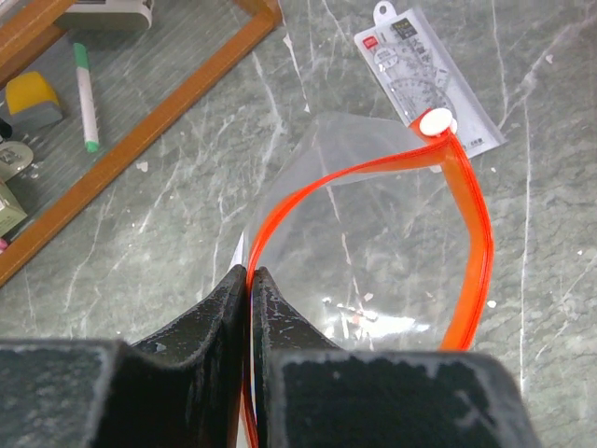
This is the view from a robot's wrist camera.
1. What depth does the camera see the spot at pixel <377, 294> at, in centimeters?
Around 37.8 cm.
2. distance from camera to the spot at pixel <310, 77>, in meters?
About 0.431 m from the camera.
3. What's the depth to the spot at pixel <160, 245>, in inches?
15.2 in, roughly.
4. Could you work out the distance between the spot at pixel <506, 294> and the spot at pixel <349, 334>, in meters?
Best guess: 0.150 m.
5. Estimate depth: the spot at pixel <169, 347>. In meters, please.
The spot at pixel <169, 347> sits about 0.075 m away.
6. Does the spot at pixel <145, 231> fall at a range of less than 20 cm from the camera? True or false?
false
